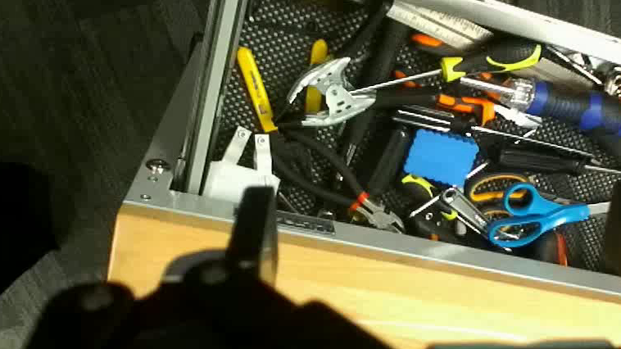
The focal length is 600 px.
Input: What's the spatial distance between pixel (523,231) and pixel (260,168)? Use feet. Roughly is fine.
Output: 1 ft
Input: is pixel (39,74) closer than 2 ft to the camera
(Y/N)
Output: N
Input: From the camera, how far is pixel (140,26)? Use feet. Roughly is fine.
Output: 5 ft
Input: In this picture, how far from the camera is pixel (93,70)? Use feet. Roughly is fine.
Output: 5 ft
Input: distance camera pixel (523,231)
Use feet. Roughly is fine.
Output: 2 ft
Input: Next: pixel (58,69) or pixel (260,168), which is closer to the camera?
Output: pixel (260,168)
